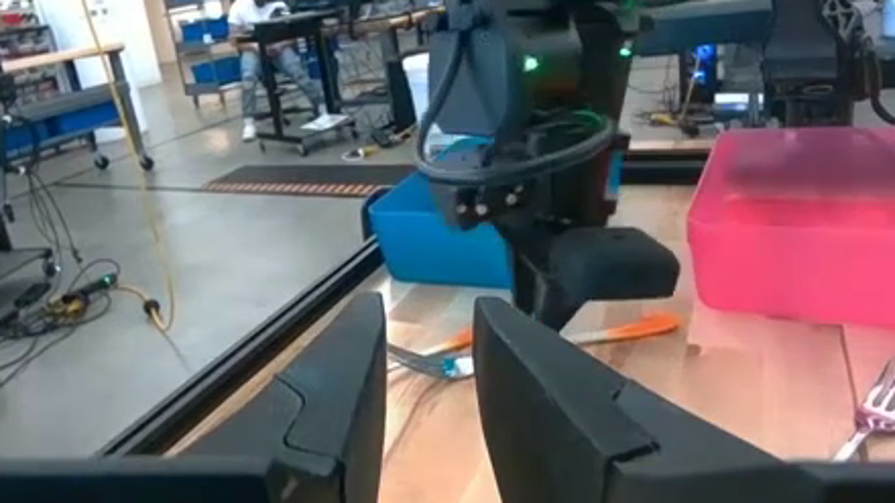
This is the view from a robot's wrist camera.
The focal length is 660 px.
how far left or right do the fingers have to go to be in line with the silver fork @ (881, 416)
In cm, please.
right: 25

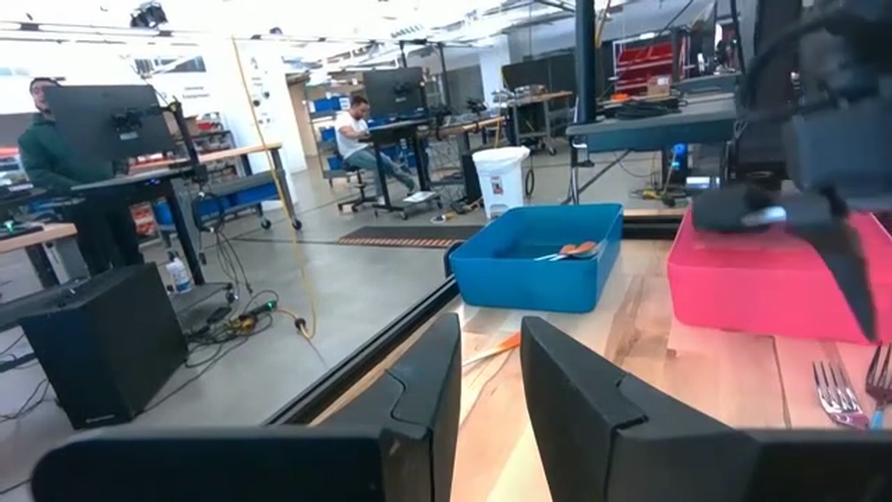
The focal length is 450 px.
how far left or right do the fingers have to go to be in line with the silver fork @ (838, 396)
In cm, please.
right: 28

